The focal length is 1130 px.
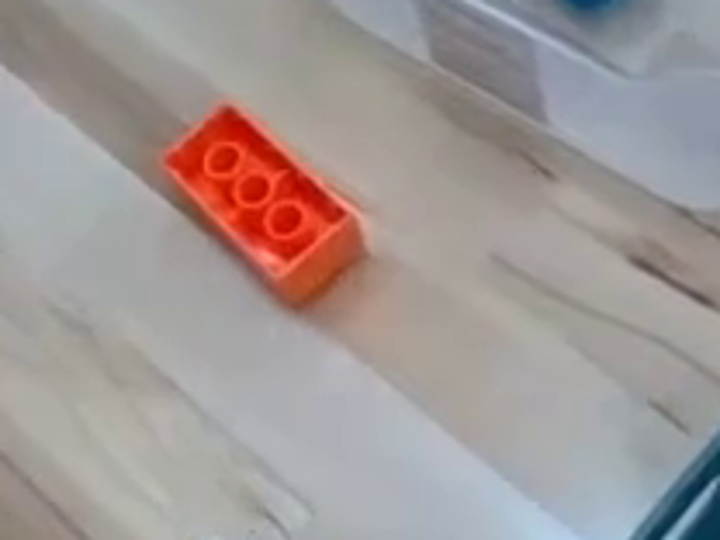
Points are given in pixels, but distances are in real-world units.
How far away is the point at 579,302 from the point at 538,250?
0.022 m

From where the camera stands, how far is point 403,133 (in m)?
0.388

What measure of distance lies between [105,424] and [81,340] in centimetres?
3.2

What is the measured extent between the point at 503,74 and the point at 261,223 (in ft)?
0.290

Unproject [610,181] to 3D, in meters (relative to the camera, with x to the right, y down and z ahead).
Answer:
(0.080, -0.027, 0.363)

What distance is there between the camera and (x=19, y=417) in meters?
0.369

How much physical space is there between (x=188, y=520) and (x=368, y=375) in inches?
2.78

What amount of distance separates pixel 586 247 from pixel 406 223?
0.192 ft

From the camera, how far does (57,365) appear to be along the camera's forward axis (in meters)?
0.374

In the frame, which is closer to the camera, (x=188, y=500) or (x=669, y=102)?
(x=669, y=102)

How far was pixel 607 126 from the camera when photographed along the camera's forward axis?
339mm

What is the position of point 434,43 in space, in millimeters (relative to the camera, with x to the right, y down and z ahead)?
(24, -72, 377)

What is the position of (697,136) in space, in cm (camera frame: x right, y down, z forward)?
(9.4, -3.6, 31.9)

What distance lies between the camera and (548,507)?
0.318m

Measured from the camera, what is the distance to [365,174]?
38.4cm

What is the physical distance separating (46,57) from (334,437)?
195 mm

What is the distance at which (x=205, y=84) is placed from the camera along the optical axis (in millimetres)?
416

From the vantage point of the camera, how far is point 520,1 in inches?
15.85

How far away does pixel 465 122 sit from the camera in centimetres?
38.5
